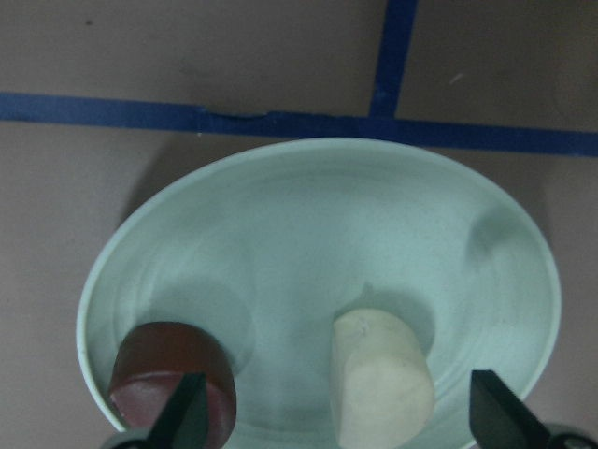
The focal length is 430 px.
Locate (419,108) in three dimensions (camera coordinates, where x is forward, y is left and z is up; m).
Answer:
(0.157, -0.042, 0.042)

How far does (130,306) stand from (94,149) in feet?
0.22

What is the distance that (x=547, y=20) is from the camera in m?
0.14

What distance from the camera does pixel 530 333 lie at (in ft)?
0.62

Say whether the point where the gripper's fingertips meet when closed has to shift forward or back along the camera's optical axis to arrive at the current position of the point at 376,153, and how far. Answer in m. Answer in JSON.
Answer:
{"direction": "back", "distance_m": 0.020}

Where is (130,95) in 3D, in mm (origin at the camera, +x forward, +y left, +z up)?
(149, 59, 44)

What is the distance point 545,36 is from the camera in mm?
148

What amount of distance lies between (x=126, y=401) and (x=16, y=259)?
75 mm

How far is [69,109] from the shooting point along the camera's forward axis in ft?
0.49

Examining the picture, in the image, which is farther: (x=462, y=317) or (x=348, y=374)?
(x=462, y=317)

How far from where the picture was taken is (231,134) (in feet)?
0.52

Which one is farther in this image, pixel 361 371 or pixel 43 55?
pixel 361 371

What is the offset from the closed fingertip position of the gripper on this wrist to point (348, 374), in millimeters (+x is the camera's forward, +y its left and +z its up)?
(17, -7, -4)

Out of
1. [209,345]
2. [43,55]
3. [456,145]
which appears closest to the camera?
[43,55]

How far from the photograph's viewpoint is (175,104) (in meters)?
0.15

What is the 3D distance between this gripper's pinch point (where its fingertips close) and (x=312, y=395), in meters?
0.07

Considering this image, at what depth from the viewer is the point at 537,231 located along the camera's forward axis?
15.6 cm

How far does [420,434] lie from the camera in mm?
229

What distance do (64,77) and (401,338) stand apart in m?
0.16

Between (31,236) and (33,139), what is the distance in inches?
1.65

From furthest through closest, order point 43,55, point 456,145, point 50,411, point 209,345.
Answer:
point 50,411, point 209,345, point 456,145, point 43,55

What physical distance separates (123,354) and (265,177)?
0.10 m

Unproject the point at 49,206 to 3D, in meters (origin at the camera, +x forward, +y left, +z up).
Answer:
(0.167, 0.098, 0.007)

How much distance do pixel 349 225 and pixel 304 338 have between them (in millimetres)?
64

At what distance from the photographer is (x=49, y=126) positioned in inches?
5.99

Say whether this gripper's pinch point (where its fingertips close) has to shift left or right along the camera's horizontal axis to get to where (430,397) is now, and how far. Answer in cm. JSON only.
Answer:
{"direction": "right", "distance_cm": 4.1}

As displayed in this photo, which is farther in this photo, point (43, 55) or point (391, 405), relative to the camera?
point (391, 405)
